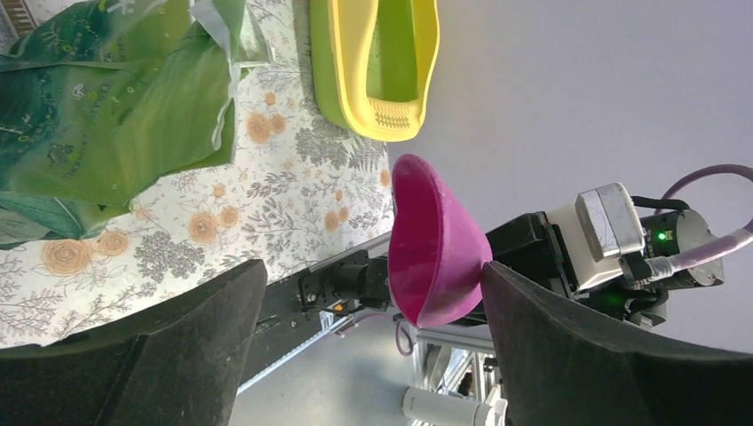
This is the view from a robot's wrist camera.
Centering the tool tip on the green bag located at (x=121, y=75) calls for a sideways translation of 155 millimeters left.
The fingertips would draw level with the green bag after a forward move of 132 millimeters.
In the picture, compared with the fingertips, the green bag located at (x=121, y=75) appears higher.
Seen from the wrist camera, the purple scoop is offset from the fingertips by 23 millimeters right.
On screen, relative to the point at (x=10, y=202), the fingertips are lower.
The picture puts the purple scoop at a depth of 124 millimeters.
